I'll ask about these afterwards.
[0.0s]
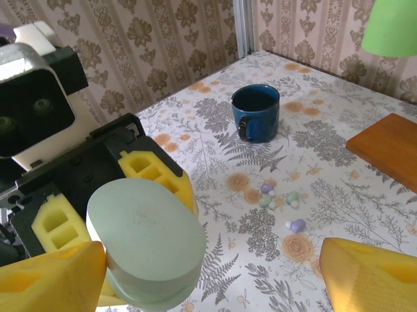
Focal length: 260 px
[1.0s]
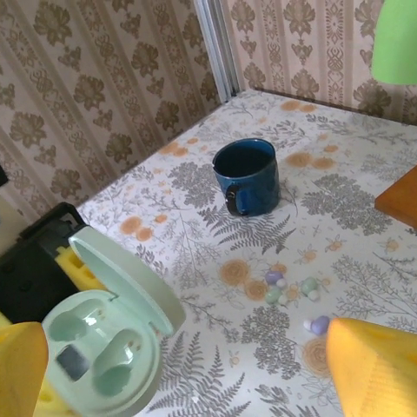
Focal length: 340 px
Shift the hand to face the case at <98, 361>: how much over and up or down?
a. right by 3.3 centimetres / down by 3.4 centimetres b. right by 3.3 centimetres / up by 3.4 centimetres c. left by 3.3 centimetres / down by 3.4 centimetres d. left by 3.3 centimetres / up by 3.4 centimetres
c
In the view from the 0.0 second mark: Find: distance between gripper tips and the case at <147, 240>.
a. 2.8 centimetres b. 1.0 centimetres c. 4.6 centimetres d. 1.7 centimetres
a
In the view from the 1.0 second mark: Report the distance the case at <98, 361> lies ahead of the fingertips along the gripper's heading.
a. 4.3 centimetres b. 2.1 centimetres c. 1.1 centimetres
b
